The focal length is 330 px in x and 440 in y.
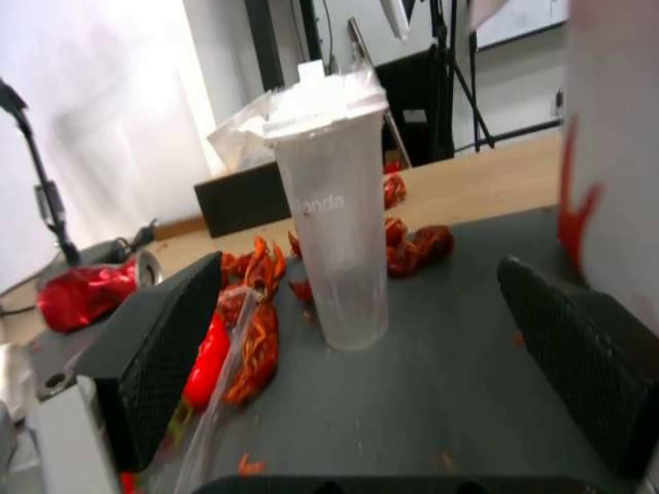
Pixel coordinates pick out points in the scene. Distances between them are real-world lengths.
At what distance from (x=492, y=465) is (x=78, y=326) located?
50.6 centimetres

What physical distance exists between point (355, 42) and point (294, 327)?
2.223 m

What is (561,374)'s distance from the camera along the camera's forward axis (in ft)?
0.299

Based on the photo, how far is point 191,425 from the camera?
247mm

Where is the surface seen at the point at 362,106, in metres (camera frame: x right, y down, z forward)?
(0.020, -0.064, 0.205)

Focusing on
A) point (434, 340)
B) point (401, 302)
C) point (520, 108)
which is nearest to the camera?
point (434, 340)

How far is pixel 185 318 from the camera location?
93mm

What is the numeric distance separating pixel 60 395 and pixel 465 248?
0.340m

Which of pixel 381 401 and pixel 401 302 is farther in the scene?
pixel 401 302

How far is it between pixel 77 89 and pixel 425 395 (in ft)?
2.725

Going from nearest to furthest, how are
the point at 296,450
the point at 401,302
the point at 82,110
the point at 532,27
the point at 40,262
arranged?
the point at 296,450
the point at 401,302
the point at 82,110
the point at 40,262
the point at 532,27

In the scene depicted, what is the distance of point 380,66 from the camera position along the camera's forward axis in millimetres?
2387

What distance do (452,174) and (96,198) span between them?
2.591 ft

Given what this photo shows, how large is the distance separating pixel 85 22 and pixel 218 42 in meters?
0.250

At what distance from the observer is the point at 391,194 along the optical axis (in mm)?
494

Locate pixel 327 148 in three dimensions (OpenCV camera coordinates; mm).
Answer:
(-2, -44, 204)

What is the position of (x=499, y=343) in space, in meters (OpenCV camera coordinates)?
(0.121, 0.053, 0.233)

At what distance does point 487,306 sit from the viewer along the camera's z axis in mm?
266

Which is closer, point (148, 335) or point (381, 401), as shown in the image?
point (148, 335)

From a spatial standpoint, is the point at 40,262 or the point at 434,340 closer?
the point at 434,340

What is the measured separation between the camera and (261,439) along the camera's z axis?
0.761ft

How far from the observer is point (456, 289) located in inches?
11.60

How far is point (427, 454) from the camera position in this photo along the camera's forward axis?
19.2cm
